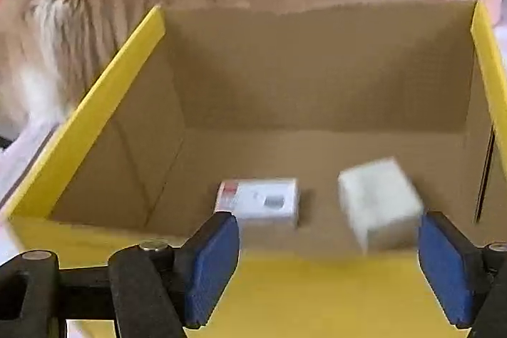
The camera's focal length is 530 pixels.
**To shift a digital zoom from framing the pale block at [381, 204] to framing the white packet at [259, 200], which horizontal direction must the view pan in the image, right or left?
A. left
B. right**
A

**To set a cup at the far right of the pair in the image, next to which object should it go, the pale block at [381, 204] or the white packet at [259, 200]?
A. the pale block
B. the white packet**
A

